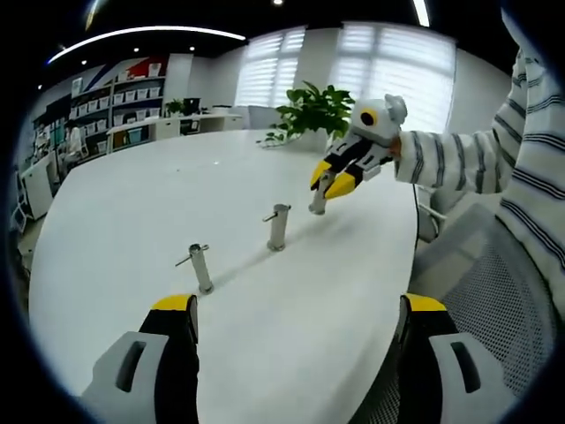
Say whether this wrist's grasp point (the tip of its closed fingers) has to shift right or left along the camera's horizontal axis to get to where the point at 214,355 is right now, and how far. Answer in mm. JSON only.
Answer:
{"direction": "left", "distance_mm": 77}

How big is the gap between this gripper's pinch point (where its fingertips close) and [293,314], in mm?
81

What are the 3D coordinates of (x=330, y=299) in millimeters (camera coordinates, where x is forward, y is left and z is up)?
(206, -42, -99)

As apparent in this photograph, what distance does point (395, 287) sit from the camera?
0.23 metres

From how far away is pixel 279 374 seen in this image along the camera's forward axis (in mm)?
123

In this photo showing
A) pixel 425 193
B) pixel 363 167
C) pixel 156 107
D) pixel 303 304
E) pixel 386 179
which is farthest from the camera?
pixel 156 107

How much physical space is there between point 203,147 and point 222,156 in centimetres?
17.1

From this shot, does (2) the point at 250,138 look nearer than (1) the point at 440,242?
No

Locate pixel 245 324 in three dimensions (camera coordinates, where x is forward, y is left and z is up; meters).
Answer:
(0.161, 0.050, -0.108)

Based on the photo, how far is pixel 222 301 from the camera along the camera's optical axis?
177 millimetres

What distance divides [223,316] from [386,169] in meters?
1.05

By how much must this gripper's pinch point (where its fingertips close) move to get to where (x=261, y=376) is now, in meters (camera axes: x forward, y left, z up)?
(0.002, 0.033, -0.081)

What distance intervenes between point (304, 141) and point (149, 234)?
790 millimetres

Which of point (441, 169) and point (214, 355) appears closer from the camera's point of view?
point (214, 355)

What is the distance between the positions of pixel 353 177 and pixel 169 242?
27.9cm

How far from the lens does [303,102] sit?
843mm

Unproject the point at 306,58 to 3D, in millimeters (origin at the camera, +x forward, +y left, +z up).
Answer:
(2283, -189, 2607)

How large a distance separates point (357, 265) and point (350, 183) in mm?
122

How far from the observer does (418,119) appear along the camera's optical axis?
5.695 feet

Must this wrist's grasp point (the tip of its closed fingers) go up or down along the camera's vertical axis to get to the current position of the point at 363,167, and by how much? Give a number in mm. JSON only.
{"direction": "up", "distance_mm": 129}

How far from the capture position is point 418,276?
0.940 feet

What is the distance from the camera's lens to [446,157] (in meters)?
0.25

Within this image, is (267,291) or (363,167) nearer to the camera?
(267,291)

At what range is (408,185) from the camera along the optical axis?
0.77m

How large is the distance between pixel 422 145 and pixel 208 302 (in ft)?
1.30

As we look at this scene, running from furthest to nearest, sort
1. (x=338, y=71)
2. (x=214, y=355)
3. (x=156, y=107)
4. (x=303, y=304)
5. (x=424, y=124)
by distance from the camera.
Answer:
(x=156, y=107)
(x=338, y=71)
(x=424, y=124)
(x=303, y=304)
(x=214, y=355)

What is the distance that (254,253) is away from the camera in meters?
0.25
